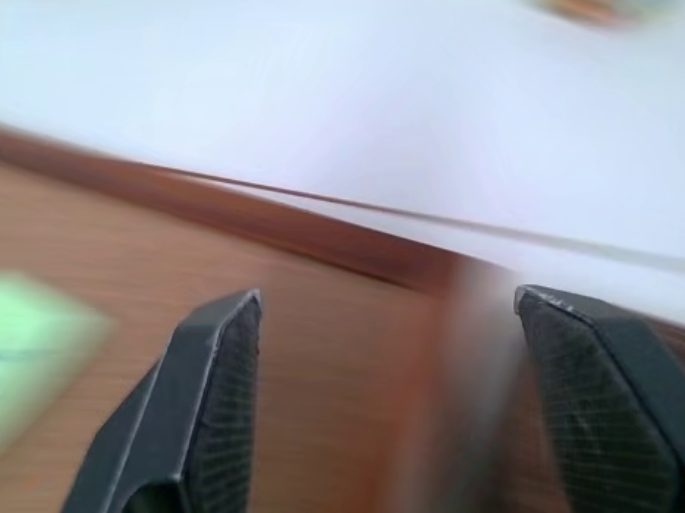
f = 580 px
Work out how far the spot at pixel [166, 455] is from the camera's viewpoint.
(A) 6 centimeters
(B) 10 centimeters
A

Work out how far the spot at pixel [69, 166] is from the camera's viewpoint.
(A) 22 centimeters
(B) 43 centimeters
A

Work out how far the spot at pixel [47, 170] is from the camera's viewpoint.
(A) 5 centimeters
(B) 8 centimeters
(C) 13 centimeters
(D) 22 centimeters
D

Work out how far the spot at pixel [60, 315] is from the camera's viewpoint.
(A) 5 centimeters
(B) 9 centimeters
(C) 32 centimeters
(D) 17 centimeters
D

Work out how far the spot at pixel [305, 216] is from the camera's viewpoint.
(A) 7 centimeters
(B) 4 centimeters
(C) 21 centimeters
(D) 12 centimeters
C

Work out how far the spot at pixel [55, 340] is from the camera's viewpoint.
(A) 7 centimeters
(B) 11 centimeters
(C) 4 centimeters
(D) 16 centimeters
D

